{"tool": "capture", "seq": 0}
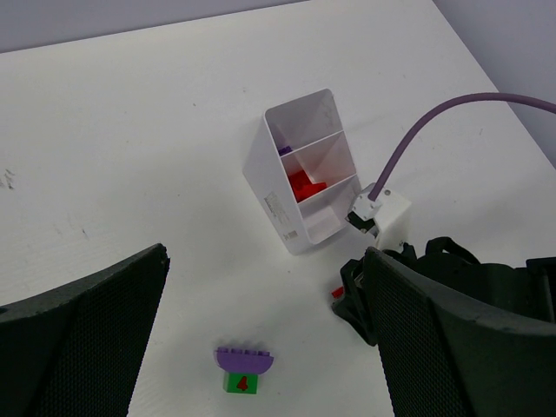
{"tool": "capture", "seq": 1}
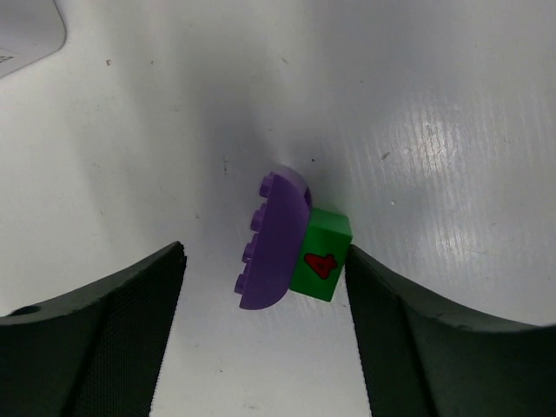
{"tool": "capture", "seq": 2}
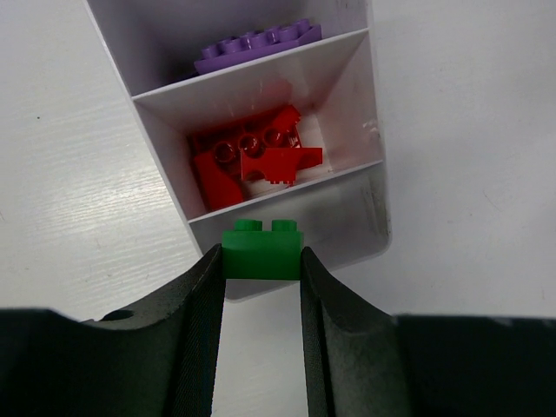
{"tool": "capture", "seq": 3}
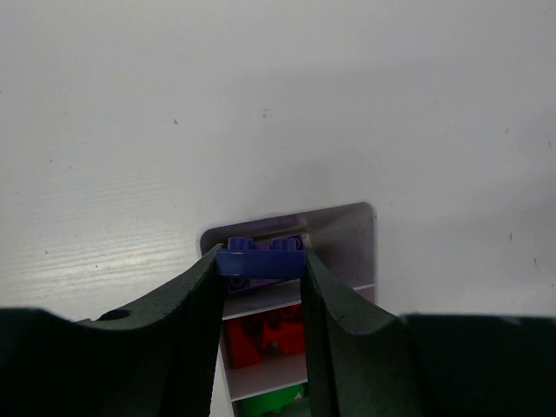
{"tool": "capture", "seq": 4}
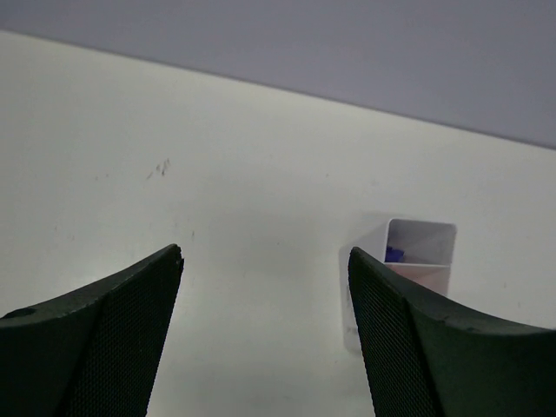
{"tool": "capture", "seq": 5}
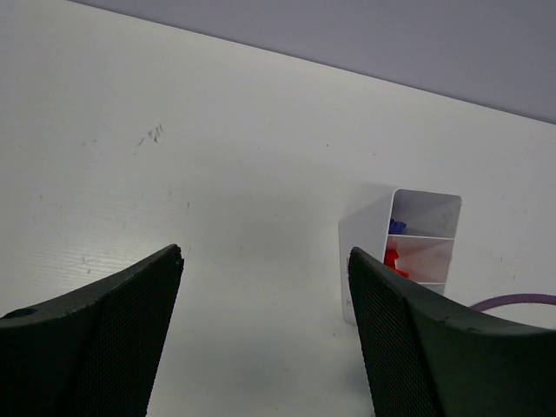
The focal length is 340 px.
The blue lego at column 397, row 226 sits 0.330m from the gripper's fingertips.
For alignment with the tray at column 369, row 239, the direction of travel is right.
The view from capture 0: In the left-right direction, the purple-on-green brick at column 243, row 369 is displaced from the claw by 0.030m left.
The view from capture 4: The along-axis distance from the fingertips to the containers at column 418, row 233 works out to 0.173m.
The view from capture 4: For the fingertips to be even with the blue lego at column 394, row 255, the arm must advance 0.159m.
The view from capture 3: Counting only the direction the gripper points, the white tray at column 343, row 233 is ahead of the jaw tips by 0.051m.
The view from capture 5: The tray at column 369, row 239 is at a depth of 0.399m.
